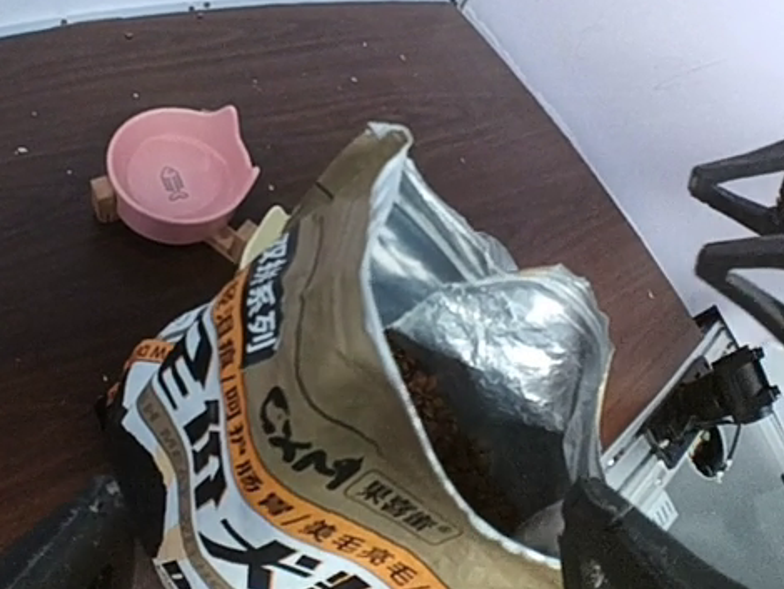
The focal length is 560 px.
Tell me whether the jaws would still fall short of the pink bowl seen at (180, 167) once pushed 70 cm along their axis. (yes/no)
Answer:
no
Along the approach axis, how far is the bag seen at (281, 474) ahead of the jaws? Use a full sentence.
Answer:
For the fingertips to be even with the bag, the arm must advance 5.1 cm.
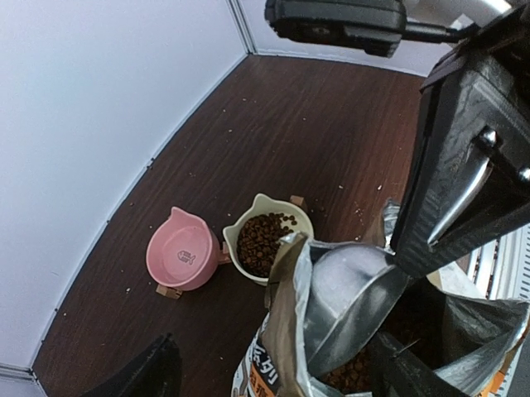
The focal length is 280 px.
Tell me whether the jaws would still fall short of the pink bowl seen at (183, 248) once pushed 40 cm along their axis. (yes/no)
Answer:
no
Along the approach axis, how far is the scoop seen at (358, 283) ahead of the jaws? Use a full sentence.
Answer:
For the fingertips to be even with the scoop seen at (358, 283), the arm must advance 2.6 cm.
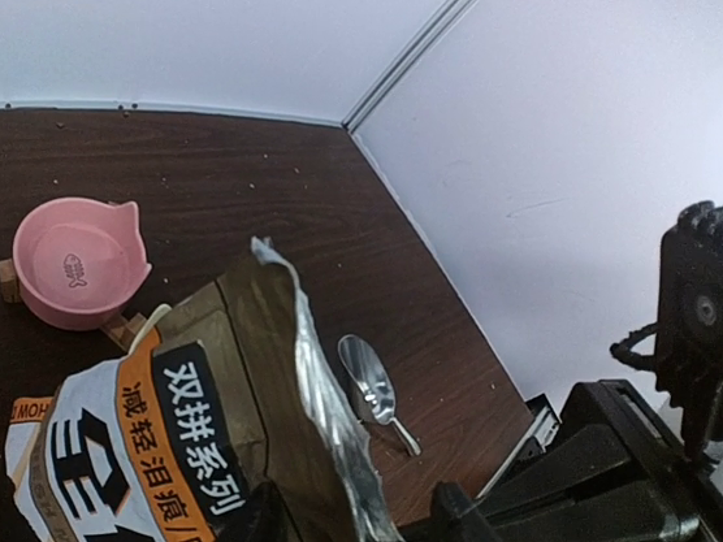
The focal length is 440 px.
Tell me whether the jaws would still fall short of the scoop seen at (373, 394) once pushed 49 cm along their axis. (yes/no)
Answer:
no
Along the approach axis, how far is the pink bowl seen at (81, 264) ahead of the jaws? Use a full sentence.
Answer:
For the fingertips to be even with the pink bowl, the arm must advance 27.0 cm.
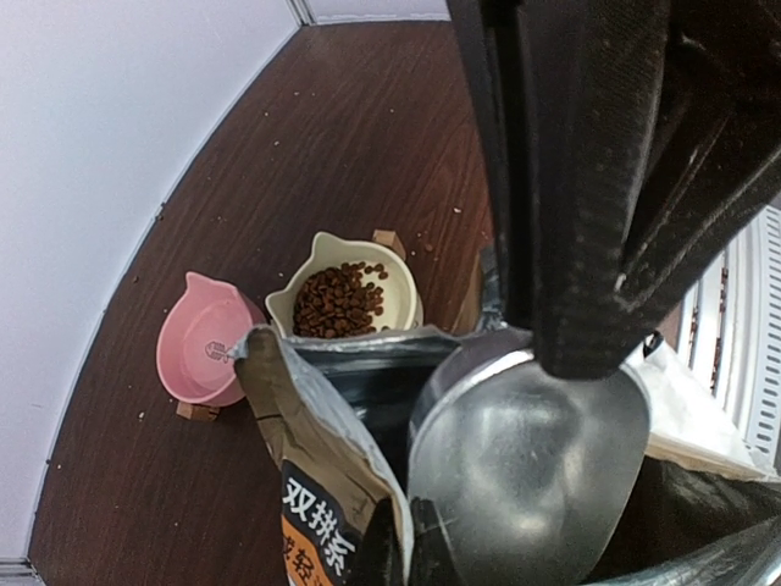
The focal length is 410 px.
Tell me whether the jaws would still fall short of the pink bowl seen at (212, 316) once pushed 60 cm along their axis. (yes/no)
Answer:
no
